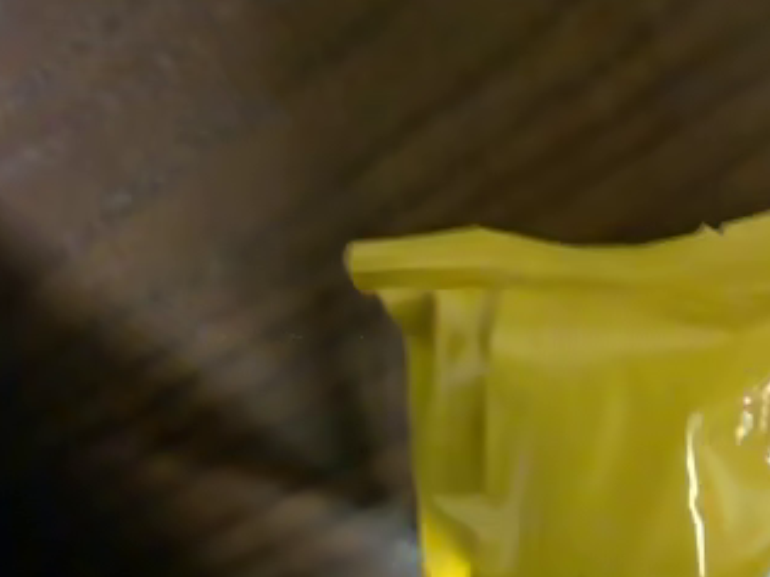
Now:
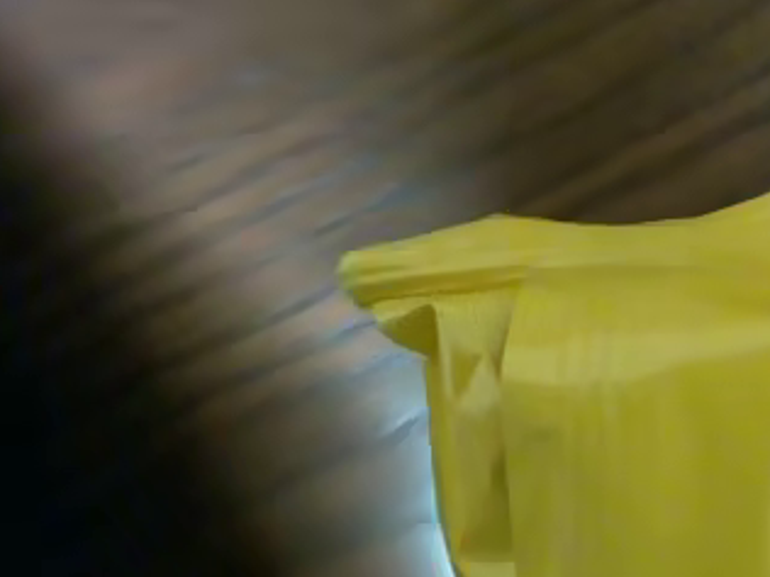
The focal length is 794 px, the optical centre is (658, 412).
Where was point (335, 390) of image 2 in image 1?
[338, 575]
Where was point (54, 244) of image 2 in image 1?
[30, 448]
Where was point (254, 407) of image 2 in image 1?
out of view
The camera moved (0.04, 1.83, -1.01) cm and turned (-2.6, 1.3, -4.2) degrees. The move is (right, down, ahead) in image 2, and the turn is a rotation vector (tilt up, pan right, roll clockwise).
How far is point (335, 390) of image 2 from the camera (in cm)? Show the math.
In image 1: (338, 575)
Lens distortion: small
With the camera's turn undone = (338, 575) rotated by (2.6, -1.3, 4.2) degrees = (310, 515)
Shift in y = 515 − 390 = 125 px
Pixels from centre = 515 − 412 = 103 px
Depth = (focal length × move down − pixels from centre × move ahead) ÷ shift = (794 × 1.83 − 103 × (-1.01)) ÷ 125 = (1453.02 − (-104.03)) ÷ 125 = 1557.05 ÷ 125 = 12.5 cm
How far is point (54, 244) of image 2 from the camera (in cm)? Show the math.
In image 1: (30, 448)
Lens distortion: too large to triangulate
Estimated depth ≈ 11.5 cm
